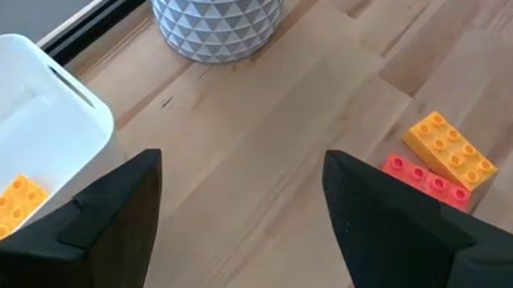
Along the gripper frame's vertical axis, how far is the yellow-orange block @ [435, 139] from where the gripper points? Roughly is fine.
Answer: 84 mm down
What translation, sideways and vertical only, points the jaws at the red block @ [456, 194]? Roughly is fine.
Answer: 174 mm to the right; 115 mm down
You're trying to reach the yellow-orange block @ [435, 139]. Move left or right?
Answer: right
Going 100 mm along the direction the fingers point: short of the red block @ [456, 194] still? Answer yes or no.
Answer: yes
